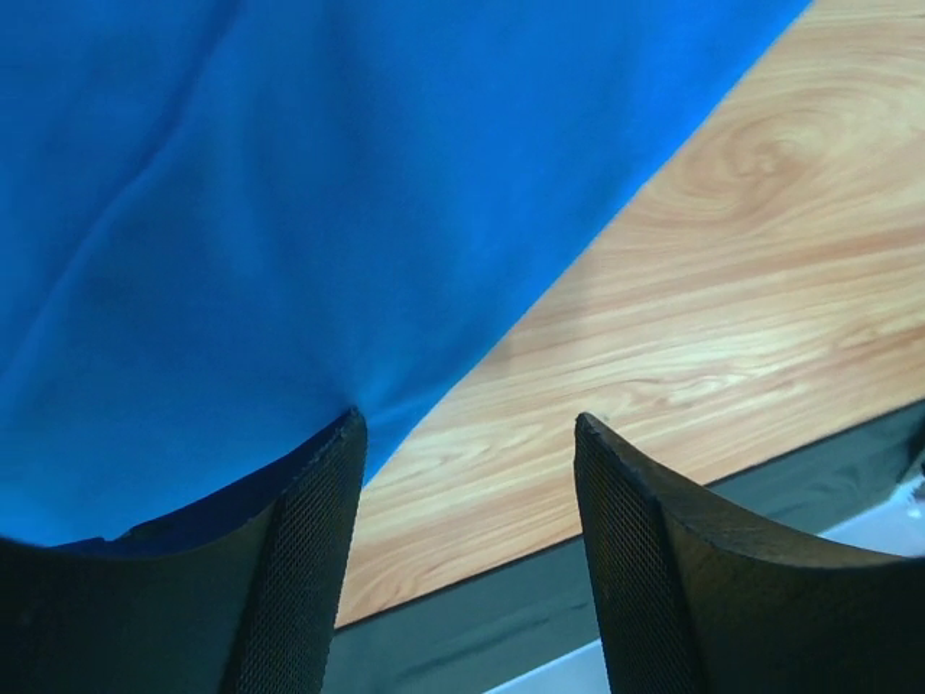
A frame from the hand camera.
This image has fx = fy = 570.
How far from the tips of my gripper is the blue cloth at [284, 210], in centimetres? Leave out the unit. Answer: 7.2
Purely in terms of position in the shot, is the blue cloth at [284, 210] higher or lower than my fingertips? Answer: higher
